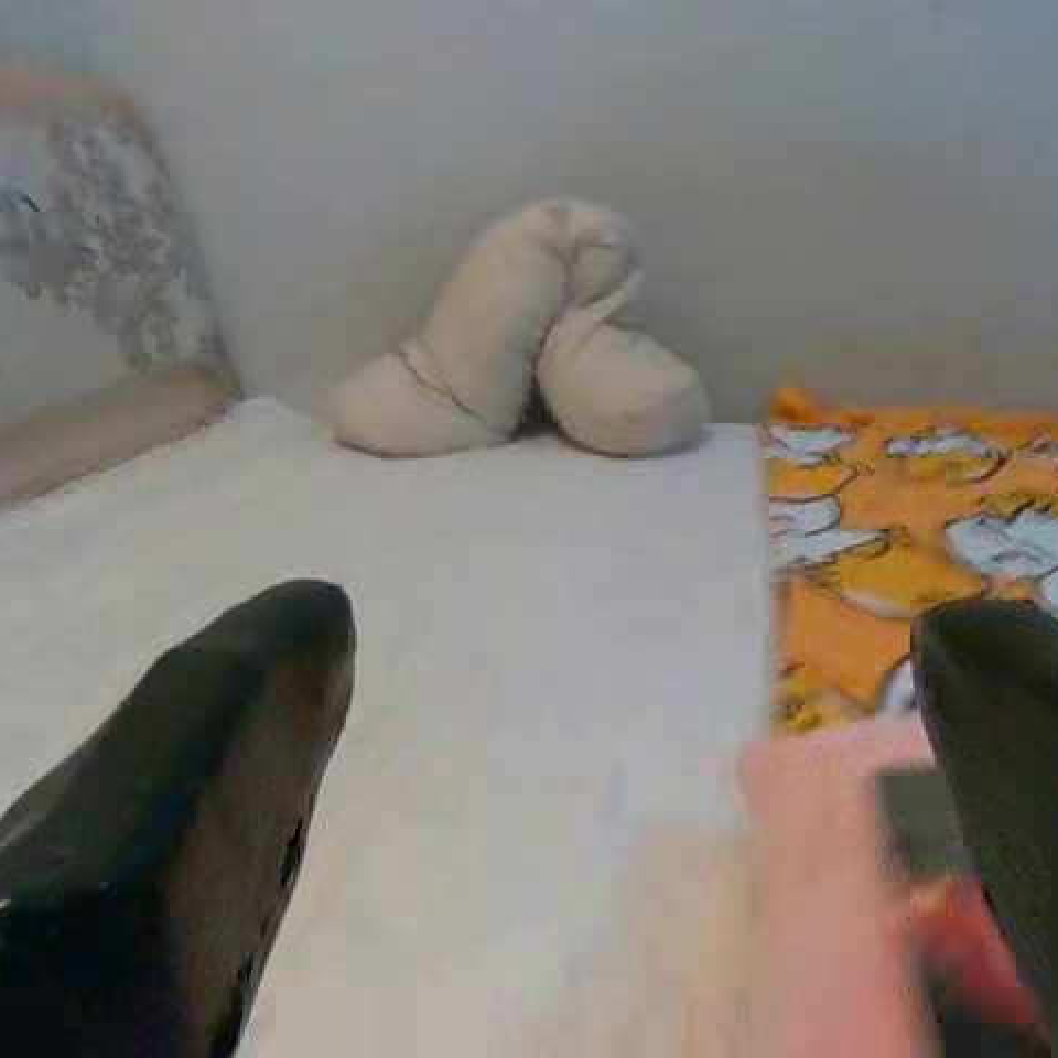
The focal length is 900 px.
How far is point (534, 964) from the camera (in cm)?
37.7
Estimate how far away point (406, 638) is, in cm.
64.8
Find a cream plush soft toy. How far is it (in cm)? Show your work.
Pixel: (541, 296)
Endpoints: (521, 210), (521, 417)
Apparent size = 417 - 210 = 207 px
Actual size ≈ 24.4 cm
Distance = focal length · actual size / apparent size = 900 · 24.4 / 207 = 106.1 cm
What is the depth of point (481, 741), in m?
0.528
